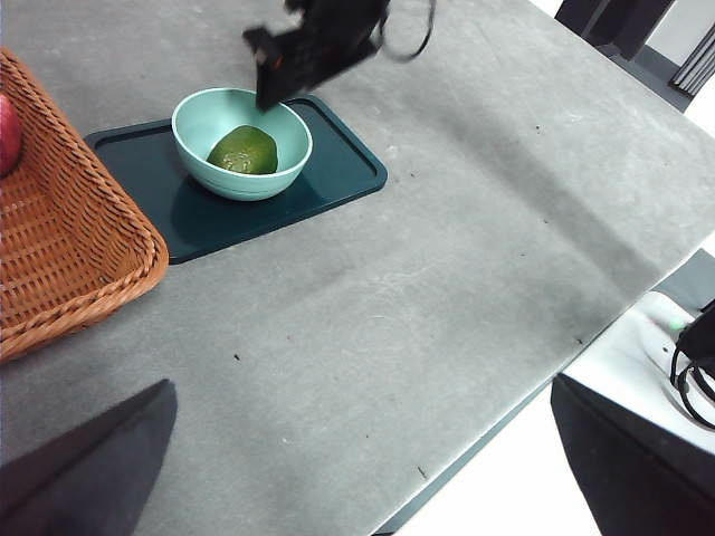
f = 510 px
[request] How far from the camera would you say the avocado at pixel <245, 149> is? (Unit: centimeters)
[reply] 45.8 cm.
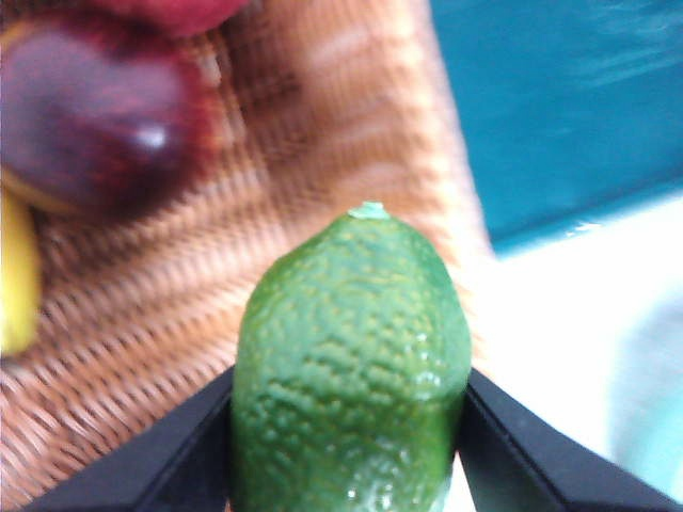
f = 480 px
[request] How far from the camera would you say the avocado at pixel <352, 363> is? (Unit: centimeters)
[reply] 8.1 cm.
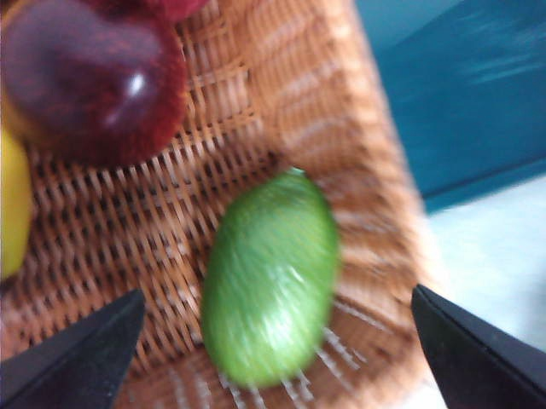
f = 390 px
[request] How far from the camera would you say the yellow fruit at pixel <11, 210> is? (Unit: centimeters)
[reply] 14.1 cm.
